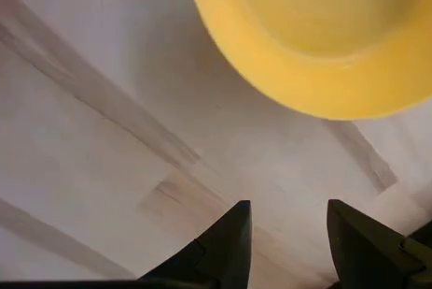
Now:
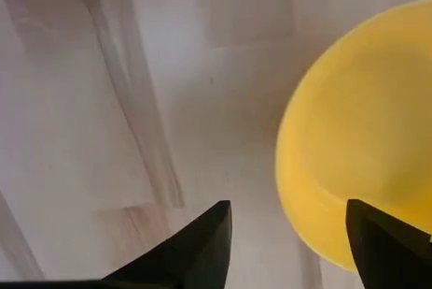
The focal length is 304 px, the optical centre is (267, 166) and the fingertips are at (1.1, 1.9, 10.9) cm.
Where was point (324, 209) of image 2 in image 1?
[334, 74]
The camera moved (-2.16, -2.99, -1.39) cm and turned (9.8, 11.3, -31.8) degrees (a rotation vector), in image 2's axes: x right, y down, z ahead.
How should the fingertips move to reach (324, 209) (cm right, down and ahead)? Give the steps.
Same point in image 1: (334, 74)
Lens distortion: small
Corrected for the turn = (334, 74) rotated by (-9.8, -11.3, 31.8) degrees = (297, 158)
Disparity in y = 158 - 209 = -51 px
Pixels from centre = 158 - 166 = -8 px
Depth = (focal length * move down - pixels from centre * move ahead) / disparity = (304 * (-2.99) - (-8) * (-1.39)) / (-51) = (-908.96 - 11.12) / (-51) = -920.08 / (-51) = 18.0 cm
Right of the camera = (x - centre x) * depth / focal length = (324 - 267) * 18.0 / 304 = 3.4 cm
Down from the camera = (y - centre y) * depth / focal length = (209 - 166) * 18.0 / 304 = 2.5 cm
Offset = (right, down, depth) - fingertips = (3.4, 2.5, 18.0) - (1.1, 1.9, 10.9) = (2.3, 0.6, 7.1) cm
Between the fingers? no
